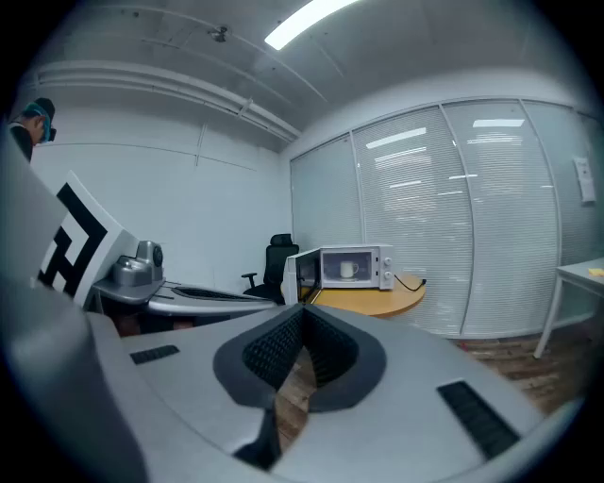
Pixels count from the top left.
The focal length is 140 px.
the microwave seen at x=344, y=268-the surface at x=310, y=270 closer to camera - The surface at x=310, y=270
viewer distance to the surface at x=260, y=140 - 226.4 centimeters
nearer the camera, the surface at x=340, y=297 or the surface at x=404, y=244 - The surface at x=340, y=297
